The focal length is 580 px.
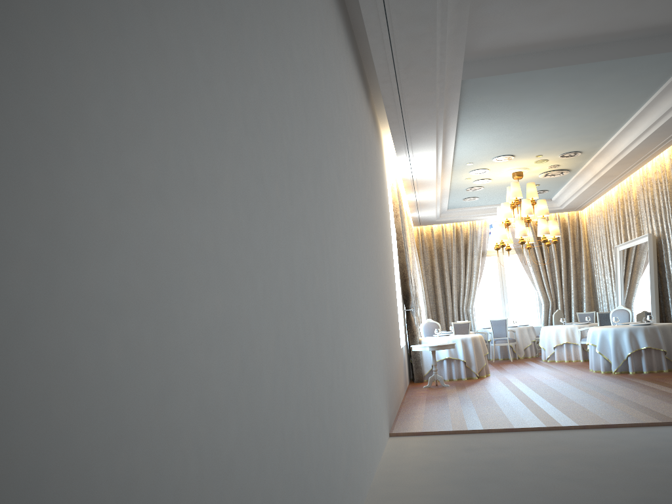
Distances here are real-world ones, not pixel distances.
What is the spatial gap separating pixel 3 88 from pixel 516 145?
10.8m

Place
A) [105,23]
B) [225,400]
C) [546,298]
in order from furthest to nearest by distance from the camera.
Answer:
1. [546,298]
2. [225,400]
3. [105,23]

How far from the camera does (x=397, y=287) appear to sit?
11.5 m

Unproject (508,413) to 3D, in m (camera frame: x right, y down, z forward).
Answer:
(2.15, 2.01, 7.25)

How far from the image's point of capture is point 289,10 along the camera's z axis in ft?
10.4

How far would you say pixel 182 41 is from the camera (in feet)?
5.36

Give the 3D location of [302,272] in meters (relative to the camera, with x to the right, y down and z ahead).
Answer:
(-0.16, 0.10, 2.89)

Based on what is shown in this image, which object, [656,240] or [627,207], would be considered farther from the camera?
[627,207]

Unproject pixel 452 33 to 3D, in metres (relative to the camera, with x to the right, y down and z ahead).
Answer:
(1.25, -2.34, 6.23)

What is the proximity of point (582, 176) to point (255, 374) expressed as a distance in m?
13.2

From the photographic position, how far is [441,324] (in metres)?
17.4

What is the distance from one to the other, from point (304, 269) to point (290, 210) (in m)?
0.35

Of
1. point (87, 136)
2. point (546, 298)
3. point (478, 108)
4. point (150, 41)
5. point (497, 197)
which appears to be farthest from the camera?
point (546, 298)

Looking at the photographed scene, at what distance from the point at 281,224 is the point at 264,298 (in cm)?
47

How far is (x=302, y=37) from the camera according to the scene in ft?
11.3

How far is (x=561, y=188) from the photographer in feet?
49.2

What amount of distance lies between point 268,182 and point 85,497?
1566 millimetres

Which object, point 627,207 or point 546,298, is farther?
point 546,298

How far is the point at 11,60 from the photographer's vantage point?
928 mm

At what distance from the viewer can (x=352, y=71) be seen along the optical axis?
6168 mm

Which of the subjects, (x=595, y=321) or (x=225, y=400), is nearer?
(x=225, y=400)

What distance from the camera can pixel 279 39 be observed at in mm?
2856

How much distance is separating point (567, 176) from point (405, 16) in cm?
956
